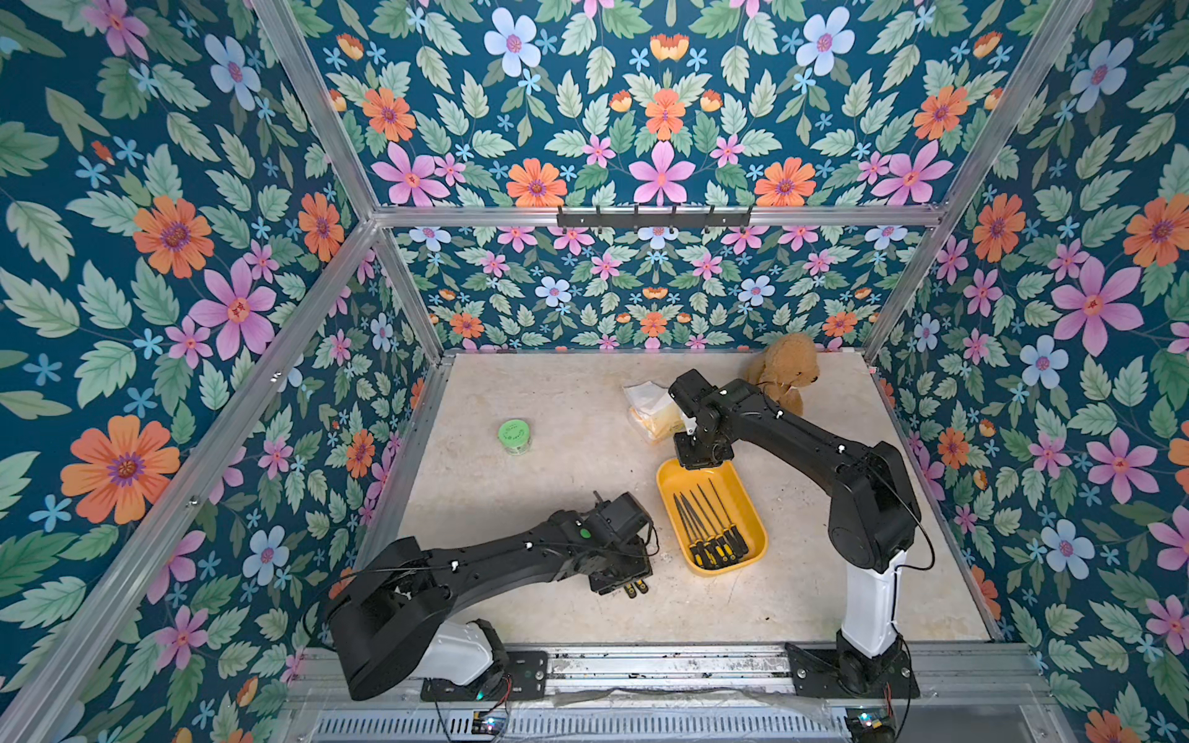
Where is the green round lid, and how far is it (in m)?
(514, 434), 1.005 m
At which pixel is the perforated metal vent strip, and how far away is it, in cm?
(744, 720), 71.6 cm
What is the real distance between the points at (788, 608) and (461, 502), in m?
0.678
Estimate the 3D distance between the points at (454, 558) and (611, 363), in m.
0.788
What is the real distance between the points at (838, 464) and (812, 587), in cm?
43.4
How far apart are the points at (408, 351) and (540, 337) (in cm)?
33.4
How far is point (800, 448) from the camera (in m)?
0.571
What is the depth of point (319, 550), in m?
0.829
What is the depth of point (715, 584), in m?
0.850
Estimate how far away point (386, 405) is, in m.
1.053
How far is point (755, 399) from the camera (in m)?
0.658
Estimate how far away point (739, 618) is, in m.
0.816
